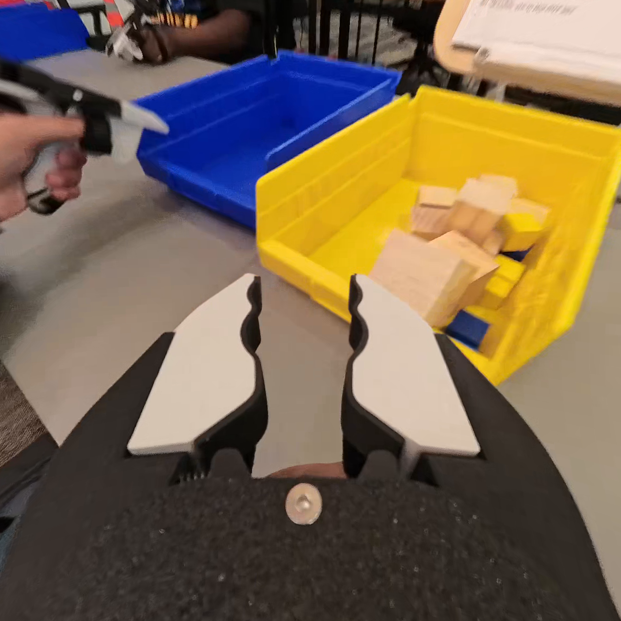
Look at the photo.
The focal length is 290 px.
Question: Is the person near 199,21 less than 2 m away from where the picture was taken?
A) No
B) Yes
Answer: B

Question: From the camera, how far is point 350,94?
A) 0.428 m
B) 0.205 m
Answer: A

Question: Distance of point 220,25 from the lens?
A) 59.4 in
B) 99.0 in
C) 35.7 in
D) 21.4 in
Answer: C

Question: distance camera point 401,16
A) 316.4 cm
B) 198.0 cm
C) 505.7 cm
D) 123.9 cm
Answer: B

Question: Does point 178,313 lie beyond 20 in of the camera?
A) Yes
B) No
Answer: B

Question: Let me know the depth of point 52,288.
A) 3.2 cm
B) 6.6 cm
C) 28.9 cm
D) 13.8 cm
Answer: C

